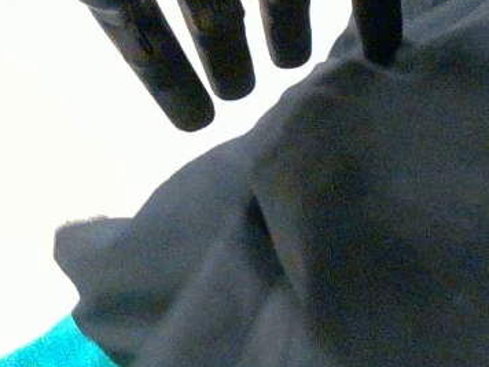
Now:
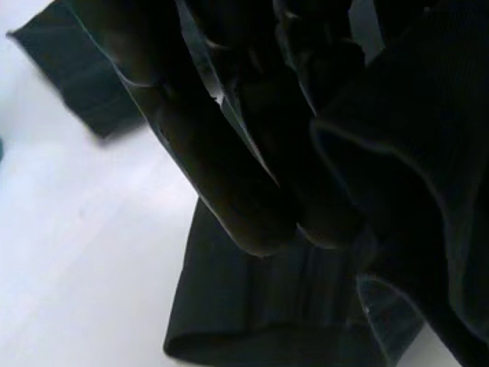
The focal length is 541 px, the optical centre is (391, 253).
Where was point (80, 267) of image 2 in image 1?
out of view
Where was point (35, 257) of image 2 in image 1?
out of view
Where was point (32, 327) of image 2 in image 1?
out of view
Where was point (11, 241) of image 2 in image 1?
out of view
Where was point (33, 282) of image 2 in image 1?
out of view
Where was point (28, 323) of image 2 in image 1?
out of view
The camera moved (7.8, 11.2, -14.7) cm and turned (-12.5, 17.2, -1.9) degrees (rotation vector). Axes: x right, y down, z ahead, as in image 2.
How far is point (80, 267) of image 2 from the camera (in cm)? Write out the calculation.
Match in image 1: out of view, so can't triangulate
Depth ≈ 29.1 cm
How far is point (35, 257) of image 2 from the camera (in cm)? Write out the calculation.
Match in image 1: out of view, so can't triangulate
Depth ≈ 30.2 cm
